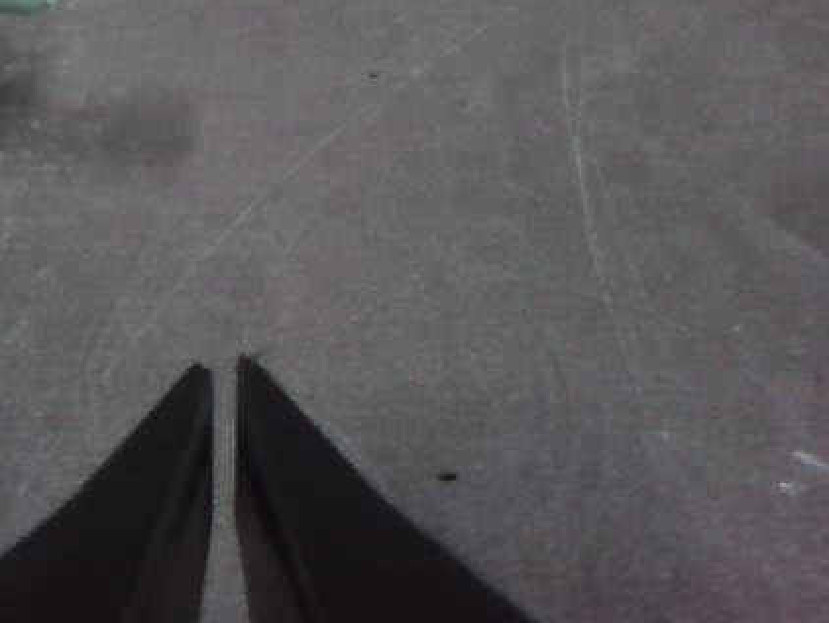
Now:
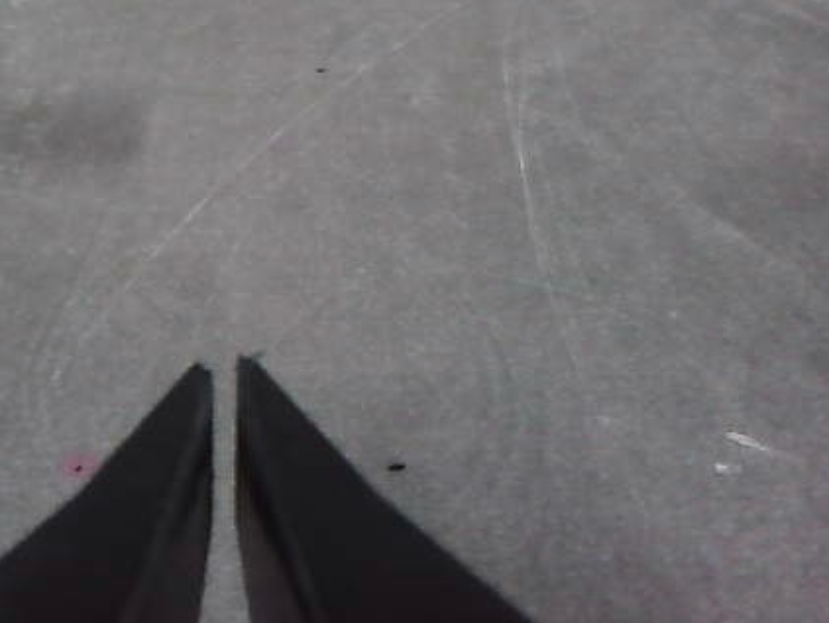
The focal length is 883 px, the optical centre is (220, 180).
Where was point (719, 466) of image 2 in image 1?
[783, 486]
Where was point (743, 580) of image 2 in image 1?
[806, 603]
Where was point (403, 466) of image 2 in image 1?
[454, 476]
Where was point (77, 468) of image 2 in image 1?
hidden
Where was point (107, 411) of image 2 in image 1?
hidden
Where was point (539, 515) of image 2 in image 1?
[594, 530]
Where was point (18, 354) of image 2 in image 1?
[70, 352]
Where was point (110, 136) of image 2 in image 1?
[162, 138]
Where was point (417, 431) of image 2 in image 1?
[469, 440]
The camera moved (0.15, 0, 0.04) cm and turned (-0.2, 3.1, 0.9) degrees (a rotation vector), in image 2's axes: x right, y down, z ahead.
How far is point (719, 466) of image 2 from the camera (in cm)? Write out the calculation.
In image 1: (783, 486)
Lens distortion: small
With the camera's turn undone = (783, 486) rotated by (0.2, -3.1, -0.9) degrees = (722, 465)
Shift in x = 722 − 719 = 3 px, too small to triangulate
Depth ≈ 24.7 cm
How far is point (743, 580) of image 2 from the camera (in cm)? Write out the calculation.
In image 1: (806, 603)
Lens distortion: small
With the camera's turn undone = (806, 603) rotated by (0.2, -3.1, -0.9) degrees = (745, 577)
Shift in y = 577 − 580 = -3 px, too small to triangulate
Depth ≈ 21.9 cm
